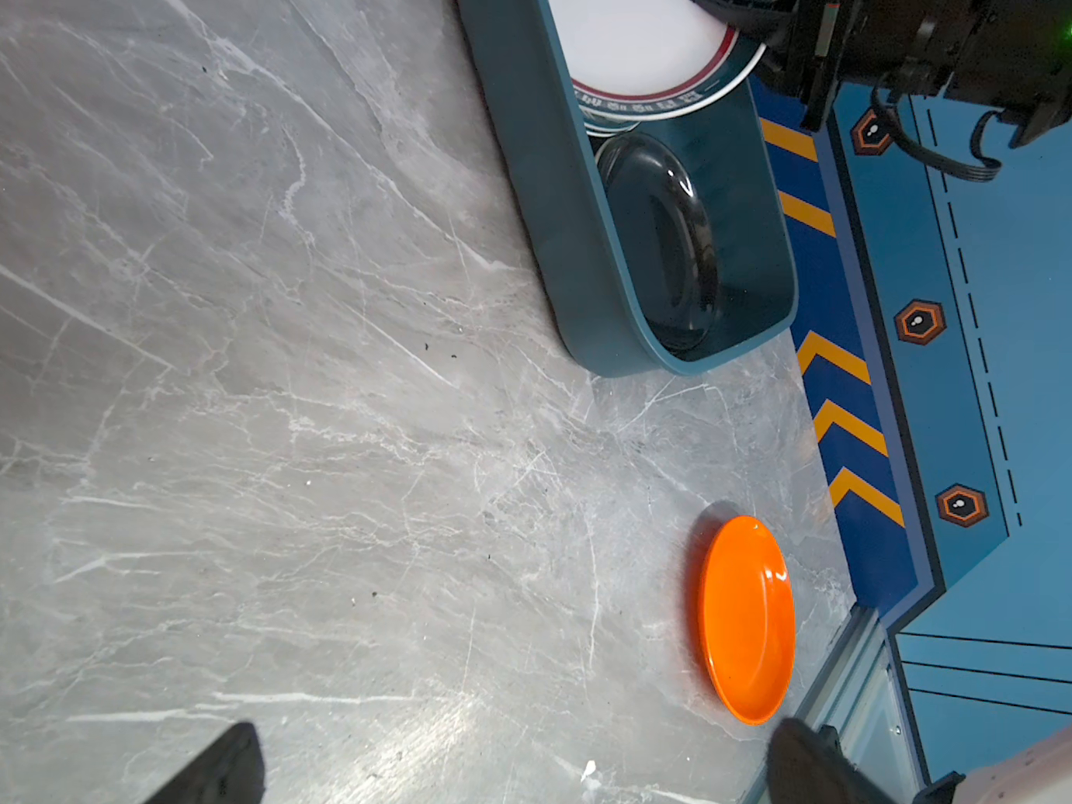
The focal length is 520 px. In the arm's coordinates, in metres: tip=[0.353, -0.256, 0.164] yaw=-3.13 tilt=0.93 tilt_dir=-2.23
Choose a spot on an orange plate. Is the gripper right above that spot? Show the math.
Orange plate: pixel (747, 603)
Spot straight below the gripper: (266, 659)
Offset right in the image ≈ 0.381 m
Offset up in the image ≈ 0.008 m
Image right, in the arm's axes = (cos(yaw), sin(yaw)) = (cos(-3.13), sin(-3.13)) = (-1.000, -0.012)
Image up, in the arm's axes = (-sin(yaw), cos(yaw)) = (0.012, -1.000)
Move = offset right × image right + offset up × image up = 0.381 × (-1.000, -0.012) + 0.008 × (0.012, -1.000) = (-0.381, -0.013) m
New position = tip + move = (0.353, -0.256) + (-0.381, -0.013) = (-0.028, -0.269) m
Distance to move = √((-0.381)² + (-0.013)²) = 0.381 m
Lined up (within 0.02 m)? 0.381 ≥ 0.02, so no
